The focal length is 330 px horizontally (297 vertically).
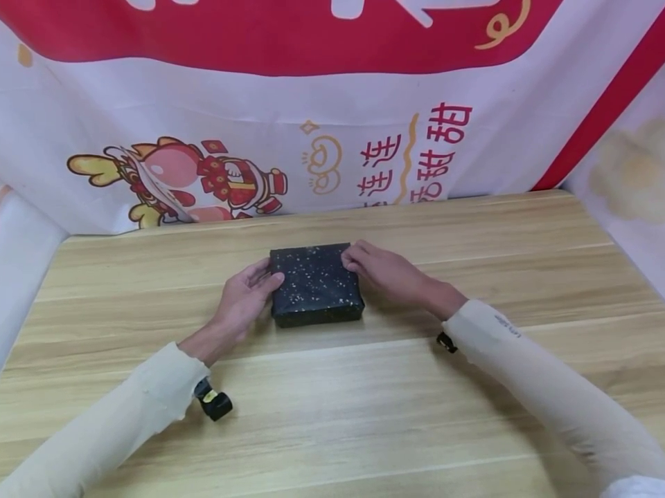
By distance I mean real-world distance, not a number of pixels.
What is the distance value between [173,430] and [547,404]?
441 millimetres

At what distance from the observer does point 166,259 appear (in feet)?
1.96

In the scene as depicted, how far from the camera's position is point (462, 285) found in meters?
0.55

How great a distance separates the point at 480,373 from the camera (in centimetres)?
46.6

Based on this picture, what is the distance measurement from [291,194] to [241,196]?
0.10m

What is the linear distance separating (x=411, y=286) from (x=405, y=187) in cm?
27.8

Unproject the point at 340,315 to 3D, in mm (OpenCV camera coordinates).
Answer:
(12, 107, 479)

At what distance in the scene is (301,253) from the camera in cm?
52.0

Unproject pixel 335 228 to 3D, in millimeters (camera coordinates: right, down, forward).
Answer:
(5, -42, 625)

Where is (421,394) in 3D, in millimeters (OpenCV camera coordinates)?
(120, 219, 453)

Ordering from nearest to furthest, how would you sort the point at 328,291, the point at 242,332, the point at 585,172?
the point at 242,332
the point at 328,291
the point at 585,172

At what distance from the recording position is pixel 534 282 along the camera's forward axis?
55.6 cm

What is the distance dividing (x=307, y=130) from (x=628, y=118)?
1.680 ft

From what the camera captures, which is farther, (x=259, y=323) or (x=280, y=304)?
(x=259, y=323)

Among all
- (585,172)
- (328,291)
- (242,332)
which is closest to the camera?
(242,332)

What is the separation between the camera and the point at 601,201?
619mm

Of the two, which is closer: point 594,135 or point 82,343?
point 82,343

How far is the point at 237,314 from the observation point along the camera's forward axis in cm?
42.2

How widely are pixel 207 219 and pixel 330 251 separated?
28.9 centimetres

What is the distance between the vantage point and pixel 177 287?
0.56 metres

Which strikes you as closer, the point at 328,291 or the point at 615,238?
the point at 328,291

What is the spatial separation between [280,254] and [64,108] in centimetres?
35.6

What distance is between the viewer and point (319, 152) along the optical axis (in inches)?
20.61
